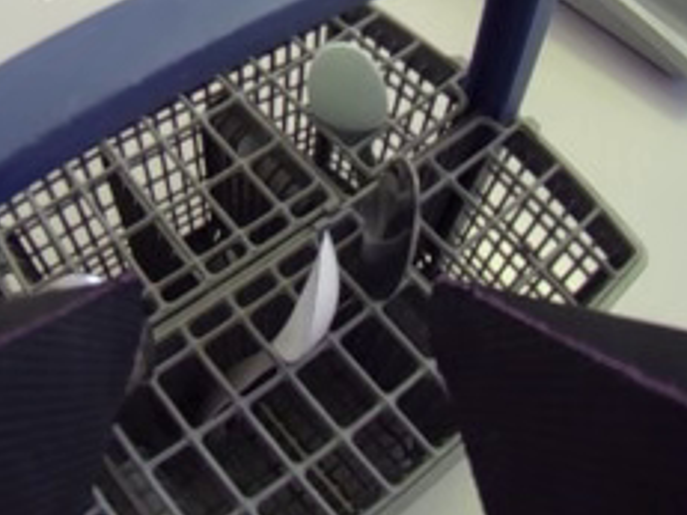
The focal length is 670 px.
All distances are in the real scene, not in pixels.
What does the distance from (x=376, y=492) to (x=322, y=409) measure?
0.084ft

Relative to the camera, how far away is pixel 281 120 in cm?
21.0

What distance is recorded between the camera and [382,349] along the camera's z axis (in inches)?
6.88

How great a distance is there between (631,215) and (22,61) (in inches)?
13.07

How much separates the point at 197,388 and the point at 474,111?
0.398 feet

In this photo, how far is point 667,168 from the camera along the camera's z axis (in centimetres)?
36.5

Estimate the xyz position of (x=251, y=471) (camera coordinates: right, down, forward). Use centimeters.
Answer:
(-2.2, 5.4, 16.3)

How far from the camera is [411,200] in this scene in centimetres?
18.2

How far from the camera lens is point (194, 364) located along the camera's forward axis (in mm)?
166

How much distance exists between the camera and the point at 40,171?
0.085 m

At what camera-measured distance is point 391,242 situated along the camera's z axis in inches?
7.07

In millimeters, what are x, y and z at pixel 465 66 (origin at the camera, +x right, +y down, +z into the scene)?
(43, -64, 223)

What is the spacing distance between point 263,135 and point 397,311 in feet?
0.227

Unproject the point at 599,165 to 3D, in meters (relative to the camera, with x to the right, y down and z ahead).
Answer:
(0.145, -0.047, 0.360)

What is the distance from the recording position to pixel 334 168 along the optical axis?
20.7cm

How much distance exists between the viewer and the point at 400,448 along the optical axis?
0.165 metres

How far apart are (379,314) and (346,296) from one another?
0.033 ft

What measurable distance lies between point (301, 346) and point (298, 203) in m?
0.047
